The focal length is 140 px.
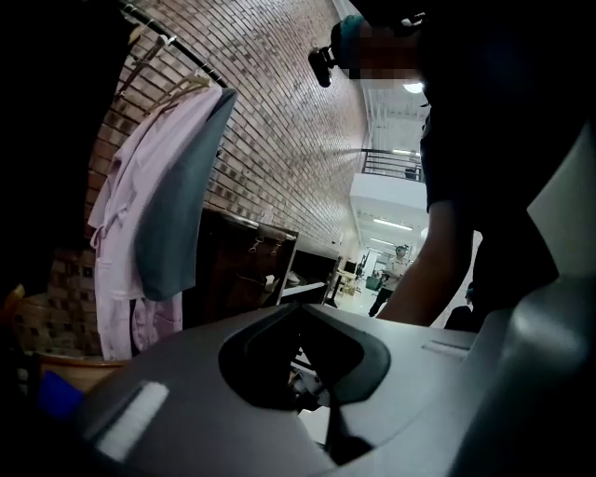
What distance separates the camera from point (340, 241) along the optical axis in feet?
11.276

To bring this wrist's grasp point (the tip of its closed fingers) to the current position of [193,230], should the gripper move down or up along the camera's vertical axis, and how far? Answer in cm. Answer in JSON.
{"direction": "up", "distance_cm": 6.7}

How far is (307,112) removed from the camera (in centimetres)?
110.2

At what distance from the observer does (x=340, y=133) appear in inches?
72.57

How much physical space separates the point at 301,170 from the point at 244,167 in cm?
66.1

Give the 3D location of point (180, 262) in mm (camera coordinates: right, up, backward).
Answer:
(-240, -52, -238)

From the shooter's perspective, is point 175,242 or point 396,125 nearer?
point 175,242

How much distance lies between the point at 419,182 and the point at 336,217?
2.049 metres

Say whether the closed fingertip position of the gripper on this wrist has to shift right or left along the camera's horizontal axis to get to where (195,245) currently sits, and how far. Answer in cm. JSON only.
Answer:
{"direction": "left", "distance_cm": 23.0}

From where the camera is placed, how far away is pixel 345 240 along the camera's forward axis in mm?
3932

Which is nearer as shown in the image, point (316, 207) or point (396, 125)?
point (316, 207)

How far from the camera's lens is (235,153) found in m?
0.703

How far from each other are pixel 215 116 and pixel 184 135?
84 mm

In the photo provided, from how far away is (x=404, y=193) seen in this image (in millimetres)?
2484

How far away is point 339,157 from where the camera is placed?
6.630ft

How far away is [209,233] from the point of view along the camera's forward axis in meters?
0.425

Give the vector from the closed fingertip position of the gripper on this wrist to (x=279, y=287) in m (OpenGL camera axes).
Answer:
(-0.087, -0.175, -0.501)

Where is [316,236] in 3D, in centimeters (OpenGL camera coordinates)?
(27.2, 1.0, -201.4)

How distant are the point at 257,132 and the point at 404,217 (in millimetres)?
3763

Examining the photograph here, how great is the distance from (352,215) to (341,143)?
2.335 meters

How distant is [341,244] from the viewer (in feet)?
11.895

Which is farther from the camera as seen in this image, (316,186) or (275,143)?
(316,186)

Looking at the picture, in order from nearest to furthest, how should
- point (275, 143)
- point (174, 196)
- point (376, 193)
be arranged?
point (174, 196), point (275, 143), point (376, 193)

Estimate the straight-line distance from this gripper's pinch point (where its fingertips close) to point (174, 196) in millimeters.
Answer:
282

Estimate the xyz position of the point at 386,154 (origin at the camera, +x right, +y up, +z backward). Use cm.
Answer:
(230.6, 213.2, -295.9)

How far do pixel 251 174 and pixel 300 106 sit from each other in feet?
2.778

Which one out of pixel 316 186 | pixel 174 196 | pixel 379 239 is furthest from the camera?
pixel 379 239
